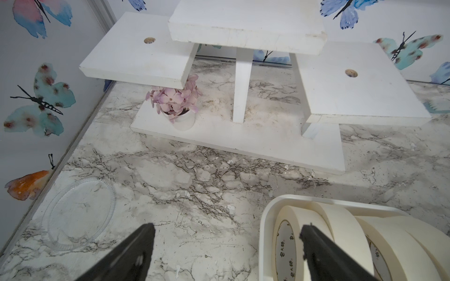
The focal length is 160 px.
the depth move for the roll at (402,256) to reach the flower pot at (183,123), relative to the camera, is farther
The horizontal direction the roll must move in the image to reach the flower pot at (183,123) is left.
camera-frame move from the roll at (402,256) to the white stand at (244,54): 6.4 in left, 9.2 in up and 2.3 in forward
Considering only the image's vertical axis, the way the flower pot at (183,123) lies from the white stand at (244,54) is down.
